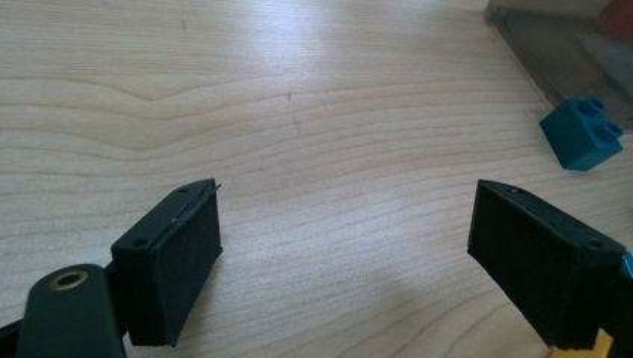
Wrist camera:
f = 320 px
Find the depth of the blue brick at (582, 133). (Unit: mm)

approx. 154 millimeters

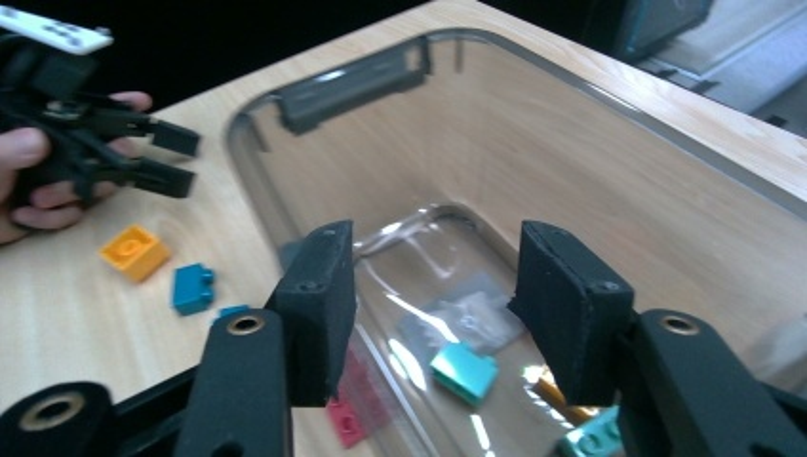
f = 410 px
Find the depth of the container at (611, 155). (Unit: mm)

approx. 201 millimeters

